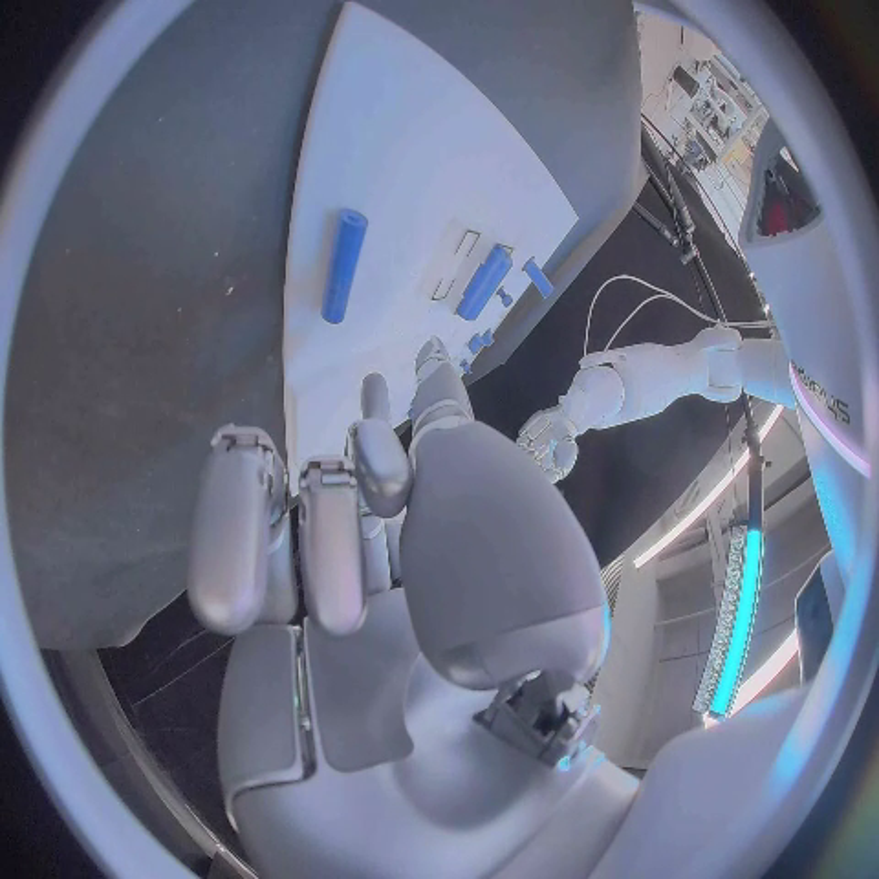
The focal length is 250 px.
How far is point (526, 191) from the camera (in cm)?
16.3
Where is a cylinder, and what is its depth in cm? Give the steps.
Pixel: (343, 266)
Edges: (327, 320), (354, 212)
Size in the image = sqrt((354 - 327)^2 + (320 - 212)^2) = 111 px
Physical size: about 4.9 cm
Distance = focal length * physical size / size in the image = 250 * 4.9 / 111 = 11.0 cm
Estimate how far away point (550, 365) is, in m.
0.72
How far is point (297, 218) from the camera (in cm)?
8.1
